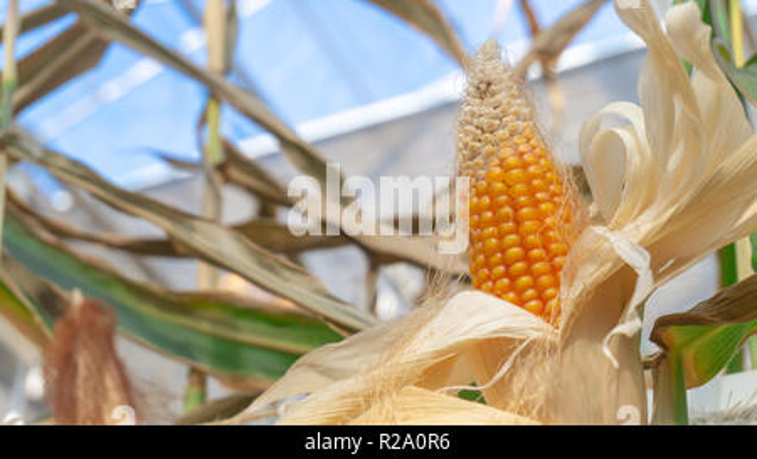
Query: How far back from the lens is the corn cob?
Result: about 55.1 centimeters
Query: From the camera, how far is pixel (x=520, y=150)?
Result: about 55.5 centimeters
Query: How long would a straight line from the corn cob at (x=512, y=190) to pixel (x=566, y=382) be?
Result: about 8.9 centimeters
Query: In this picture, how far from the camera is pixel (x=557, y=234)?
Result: about 54.7 centimeters
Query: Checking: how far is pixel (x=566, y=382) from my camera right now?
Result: about 52.3 centimeters
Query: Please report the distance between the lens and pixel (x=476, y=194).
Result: about 55.9 centimeters
